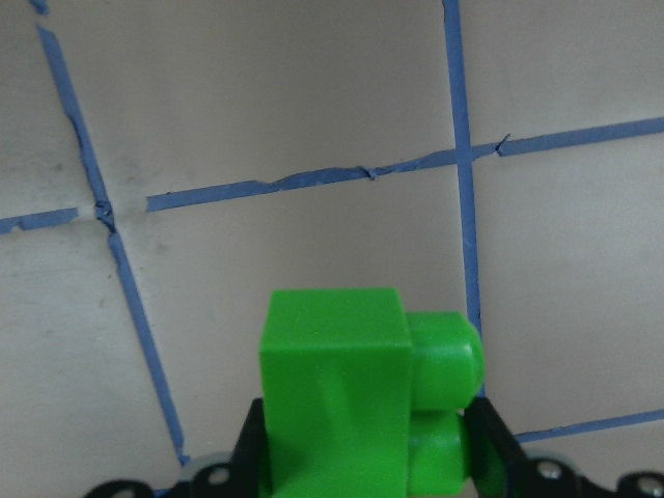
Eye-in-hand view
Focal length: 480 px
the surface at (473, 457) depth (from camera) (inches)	6
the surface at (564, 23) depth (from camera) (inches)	12
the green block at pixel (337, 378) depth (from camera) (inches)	5
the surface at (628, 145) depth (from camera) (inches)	13
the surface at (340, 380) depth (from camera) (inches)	5
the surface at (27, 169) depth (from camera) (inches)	12
